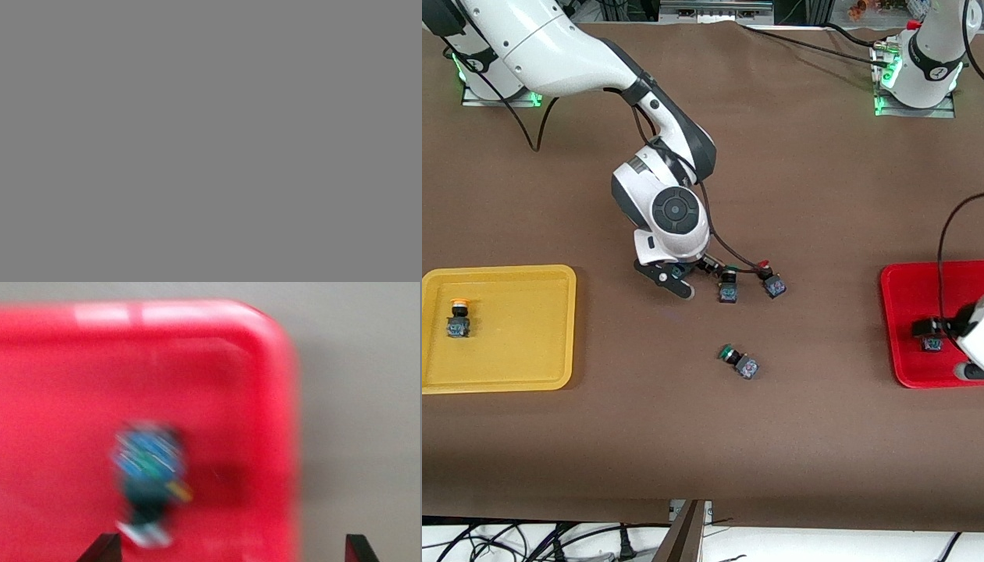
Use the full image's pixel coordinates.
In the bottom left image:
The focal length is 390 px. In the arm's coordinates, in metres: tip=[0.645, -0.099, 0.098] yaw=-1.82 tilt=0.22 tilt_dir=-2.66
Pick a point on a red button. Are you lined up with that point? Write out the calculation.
Red button: pixel (149, 479)
Where the gripper would land: (220, 448)
Gap right in the picture ≈ -0.047 m
Gap up in the picture ≈ -0.009 m
Picture right, in the arm's axes = (cos(yaw), sin(yaw)) = (cos(-1.82), sin(-1.82)) = (-0.247, -0.969)
Picture up, in the arm's axes = (-sin(yaw), cos(yaw)) = (0.969, -0.247)
Move = gap right * picture right + gap up * picture up = -0.047 * (-0.247, -0.969) + (-0.009) * (0.969, -0.247) = (0.003, 0.048) m
Goal = tip + move = (0.645, -0.099) + (0.003, 0.048) = (0.648, -0.051) m
Length of the move = sqrt(0.003^2 + 0.048^2) = 0.048 m
Lined up (within 0.02 m)? 0.048 >= 0.02, so no
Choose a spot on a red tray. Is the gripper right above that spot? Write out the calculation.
Red tray: pixel (265, 354)
Where the gripper would land: (220, 448)
Gap right in the picture ≈ 0.029 m
Gap up in the picture ≈ 0.068 m
Picture right, in the arm's axes = (cos(yaw), sin(yaw)) = (cos(-1.82), sin(-1.82)) = (-0.247, -0.969)
Picture up, in the arm's axes = (-sin(yaw), cos(yaw)) = (0.969, -0.247)
Move = gap right * picture right + gap up * picture up = 0.029 * (-0.247, -0.969) + 0.068 * (0.969, -0.247) = (0.059, -0.045) m
Goal = tip + move = (0.645, -0.099) + (0.059, -0.045) = (0.704, -0.144) m
Length of the move = sqrt(0.059^2 + (-0.045)^2) = 0.074 m
Lined up (within 0.02 m)? 0.074 >= 0.02, so no
